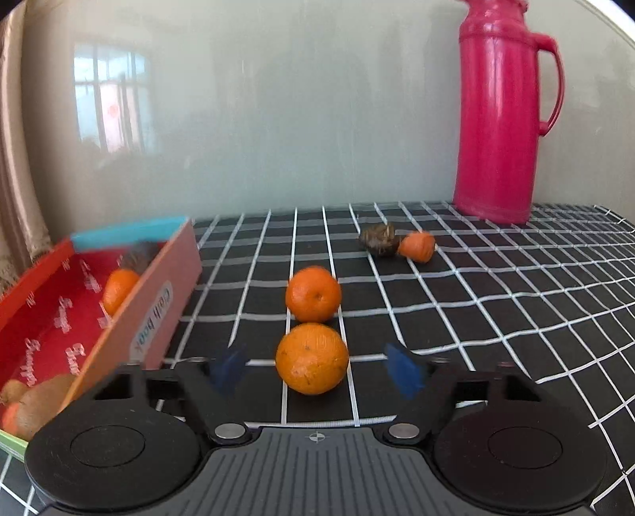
If the dark wrinkled fruit seen at 380,241 and the small orange fruit seen at 122,280 were both pushed rightward across the camera's view, which of the small orange fruit seen at 122,280 or the dark wrinkled fruit seen at 380,241 would be in the lead?
Answer: the dark wrinkled fruit
Which direction, as seen by the camera, would carry the small orange fruit seen at 122,280 toward the large orange seen at 312,355 rather than away from it: left or right?
Answer: right
